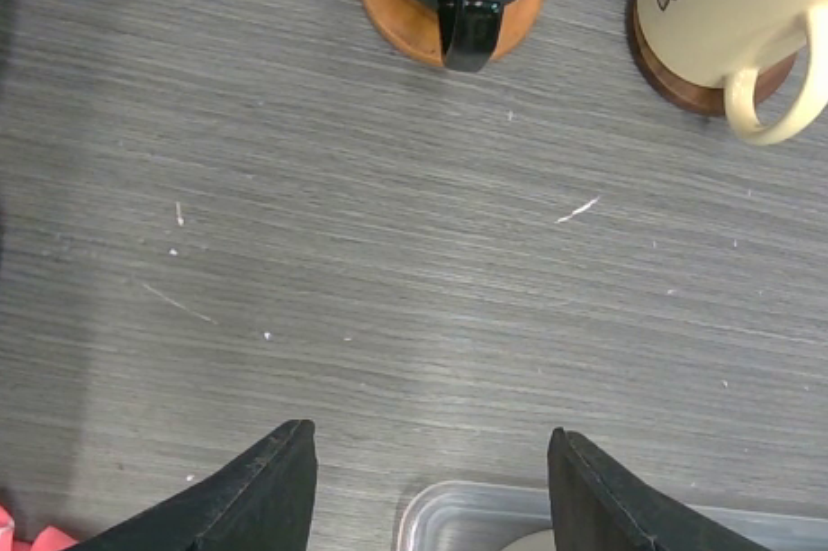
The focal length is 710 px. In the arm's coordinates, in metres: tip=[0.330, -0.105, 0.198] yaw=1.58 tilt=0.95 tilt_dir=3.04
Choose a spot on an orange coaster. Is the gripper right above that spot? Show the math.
Orange coaster: at (409, 26)
Where the gripper would land: (373, 415)
Offset right in the picture ≈ 0.013 m
Offset up in the picture ≈ 0.178 m
Picture right, in the arm's axes = (cos(yaw), sin(yaw)) = (cos(1.58), sin(1.58)) = (-0.009, 1.000)
Picture up, in the arm's axes = (-sin(yaw), cos(yaw)) = (-1.000, -0.009)
Move = offset right × picture right + offset up × picture up = 0.013 × (-0.009, 1.000) + 0.178 × (-1.000, -0.009) = (-0.178, 0.011) m
Target = tip + move = (0.330, -0.105) + (-0.178, 0.011) = (0.152, -0.094) m
Distance to move = √((-0.178)² + 0.011²) = 0.178 m
Lined up (within 0.02 m)? 0.178 ≥ 0.02, so no
